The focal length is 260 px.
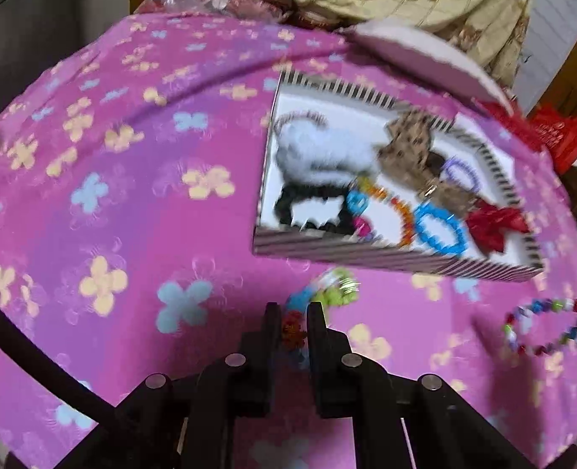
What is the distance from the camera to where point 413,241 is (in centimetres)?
20.7

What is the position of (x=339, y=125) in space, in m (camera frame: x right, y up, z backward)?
(0.058, 0.125, -0.275)

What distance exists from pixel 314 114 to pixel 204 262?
0.205m

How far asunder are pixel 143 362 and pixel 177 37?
21.88 inches

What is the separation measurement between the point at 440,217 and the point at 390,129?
10.1cm

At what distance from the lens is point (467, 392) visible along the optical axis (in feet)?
0.478

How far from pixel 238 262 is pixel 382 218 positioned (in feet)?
0.418

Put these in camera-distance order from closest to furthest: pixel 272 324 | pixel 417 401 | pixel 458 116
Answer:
pixel 417 401 → pixel 272 324 → pixel 458 116

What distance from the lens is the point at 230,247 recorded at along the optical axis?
17.6 centimetres

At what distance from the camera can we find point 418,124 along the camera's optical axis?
8.61 inches

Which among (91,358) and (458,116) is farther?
(458,116)

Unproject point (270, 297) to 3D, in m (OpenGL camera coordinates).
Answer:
(-0.012, -0.041, -0.163)

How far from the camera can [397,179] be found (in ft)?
0.794

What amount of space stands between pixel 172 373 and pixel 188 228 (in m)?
0.100

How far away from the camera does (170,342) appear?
0.135 metres

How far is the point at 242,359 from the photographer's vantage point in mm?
78

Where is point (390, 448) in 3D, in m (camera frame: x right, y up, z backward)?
(0.022, -0.047, -0.039)

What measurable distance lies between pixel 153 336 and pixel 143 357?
0.051 ft

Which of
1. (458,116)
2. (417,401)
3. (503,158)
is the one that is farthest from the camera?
(458,116)

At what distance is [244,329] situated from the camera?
0.150m

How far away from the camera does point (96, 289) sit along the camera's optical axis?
13.9cm

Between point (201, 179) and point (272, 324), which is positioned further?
point (201, 179)

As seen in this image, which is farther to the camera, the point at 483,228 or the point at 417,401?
the point at 483,228
